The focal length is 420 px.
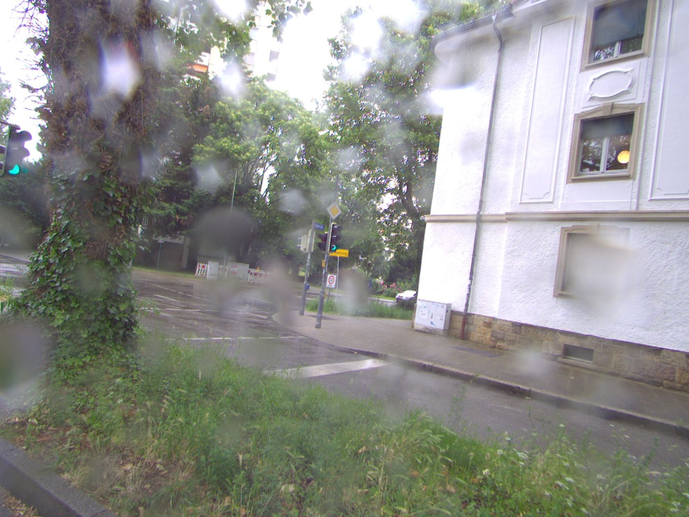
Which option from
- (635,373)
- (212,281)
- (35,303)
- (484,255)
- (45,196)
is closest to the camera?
(35,303)

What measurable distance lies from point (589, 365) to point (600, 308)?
1.41 metres

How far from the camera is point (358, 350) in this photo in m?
10.1

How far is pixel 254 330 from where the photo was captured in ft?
35.5

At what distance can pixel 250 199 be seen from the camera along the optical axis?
35.0m

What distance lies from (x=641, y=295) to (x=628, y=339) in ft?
3.50

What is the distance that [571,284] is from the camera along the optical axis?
1199 centimetres

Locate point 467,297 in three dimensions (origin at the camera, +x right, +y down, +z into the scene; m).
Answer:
(3.92, 1.19, 13.81)

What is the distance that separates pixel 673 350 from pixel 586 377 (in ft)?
6.37

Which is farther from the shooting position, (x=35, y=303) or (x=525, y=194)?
(x=525, y=194)

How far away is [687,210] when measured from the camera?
9.97 metres

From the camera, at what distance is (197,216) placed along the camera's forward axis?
3228 cm

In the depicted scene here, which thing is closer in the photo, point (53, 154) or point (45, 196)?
point (53, 154)

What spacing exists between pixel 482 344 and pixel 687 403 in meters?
5.30

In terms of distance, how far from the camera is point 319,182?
36634mm

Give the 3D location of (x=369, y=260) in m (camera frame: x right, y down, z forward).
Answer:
(4.09, 0.33, 71.12)

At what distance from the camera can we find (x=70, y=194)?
30382 mm

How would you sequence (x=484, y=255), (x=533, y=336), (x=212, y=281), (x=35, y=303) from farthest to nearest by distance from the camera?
(x=212, y=281) → (x=484, y=255) → (x=533, y=336) → (x=35, y=303)

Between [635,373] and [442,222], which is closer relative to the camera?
[635,373]

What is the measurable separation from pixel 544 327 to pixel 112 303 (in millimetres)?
10909

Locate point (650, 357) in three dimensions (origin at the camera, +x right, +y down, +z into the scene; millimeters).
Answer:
(7020, 2191, 10053)

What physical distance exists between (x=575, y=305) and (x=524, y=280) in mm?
1457

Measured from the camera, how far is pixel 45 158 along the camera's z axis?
33.1m
